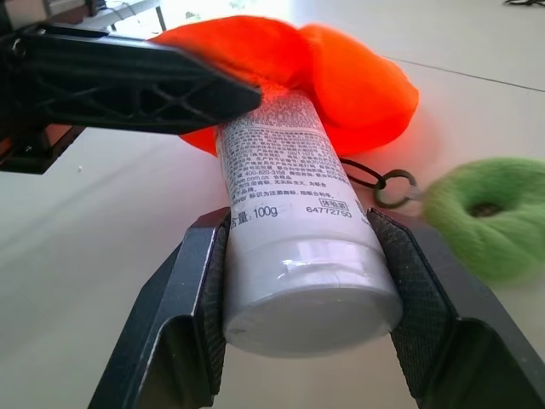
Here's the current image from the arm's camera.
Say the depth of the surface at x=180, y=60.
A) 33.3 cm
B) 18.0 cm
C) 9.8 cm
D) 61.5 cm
C)
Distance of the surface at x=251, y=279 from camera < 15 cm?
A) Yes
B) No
A)
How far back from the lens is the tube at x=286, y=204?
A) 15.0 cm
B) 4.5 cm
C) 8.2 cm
C)
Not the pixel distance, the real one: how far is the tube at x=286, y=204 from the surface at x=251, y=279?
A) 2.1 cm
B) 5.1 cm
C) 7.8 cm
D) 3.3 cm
A)
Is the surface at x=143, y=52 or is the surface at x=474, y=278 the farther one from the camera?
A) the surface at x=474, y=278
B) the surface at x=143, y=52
B)
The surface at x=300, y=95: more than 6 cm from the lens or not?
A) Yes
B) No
A)
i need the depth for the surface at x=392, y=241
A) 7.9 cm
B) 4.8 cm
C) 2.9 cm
A)
